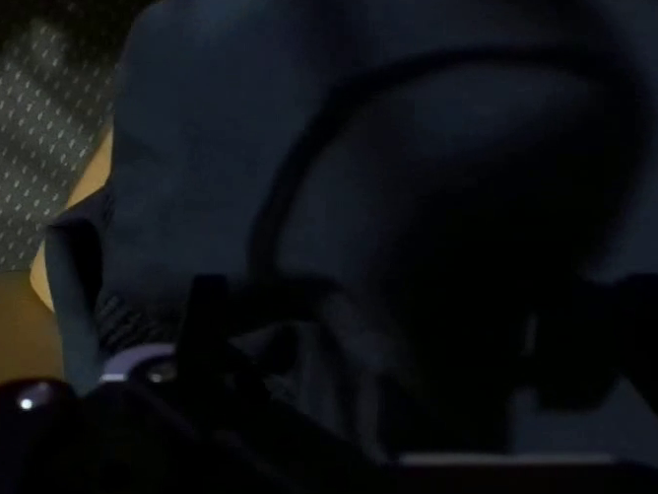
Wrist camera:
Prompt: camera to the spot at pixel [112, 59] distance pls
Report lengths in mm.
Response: around 1066 mm

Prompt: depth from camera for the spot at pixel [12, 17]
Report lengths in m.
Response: around 1.129 m

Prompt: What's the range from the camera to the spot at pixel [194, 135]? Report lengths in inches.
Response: around 9.4 in

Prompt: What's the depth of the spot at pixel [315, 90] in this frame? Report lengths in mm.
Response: around 221 mm

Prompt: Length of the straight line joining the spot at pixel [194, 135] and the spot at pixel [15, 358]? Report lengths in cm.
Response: around 31.3 cm

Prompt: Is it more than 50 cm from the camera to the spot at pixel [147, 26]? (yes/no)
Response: no

